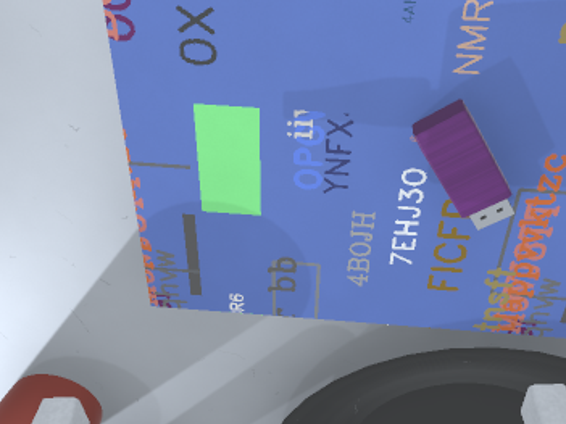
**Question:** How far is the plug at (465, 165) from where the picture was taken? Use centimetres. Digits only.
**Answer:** 19.8

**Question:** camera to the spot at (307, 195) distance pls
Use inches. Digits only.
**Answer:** 8.8

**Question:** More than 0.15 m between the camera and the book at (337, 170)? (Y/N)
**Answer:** Y.

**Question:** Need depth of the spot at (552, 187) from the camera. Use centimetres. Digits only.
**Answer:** 21.0

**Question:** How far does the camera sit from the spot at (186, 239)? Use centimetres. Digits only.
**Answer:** 24.1

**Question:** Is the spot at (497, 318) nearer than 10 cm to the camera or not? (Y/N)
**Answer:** N.

